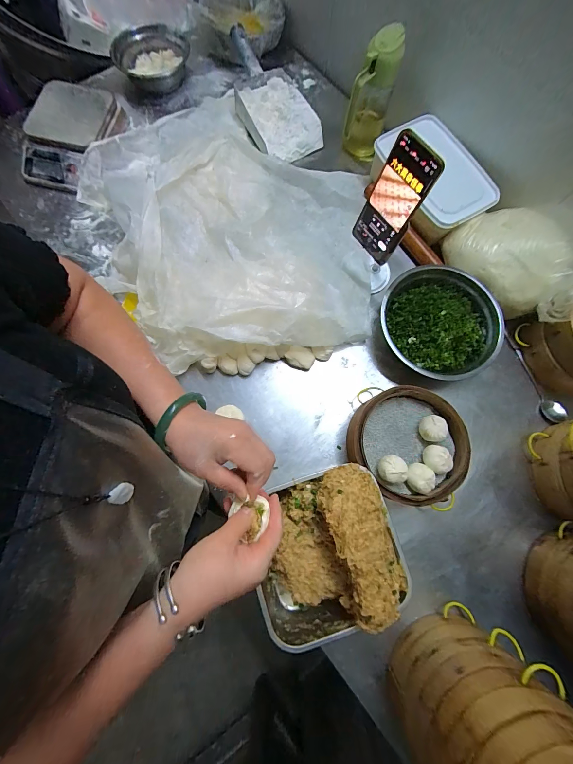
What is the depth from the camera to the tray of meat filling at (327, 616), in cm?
41.4
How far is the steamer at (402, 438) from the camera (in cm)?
48.8
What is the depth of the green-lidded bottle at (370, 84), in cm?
57.6
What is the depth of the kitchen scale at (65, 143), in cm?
62.2
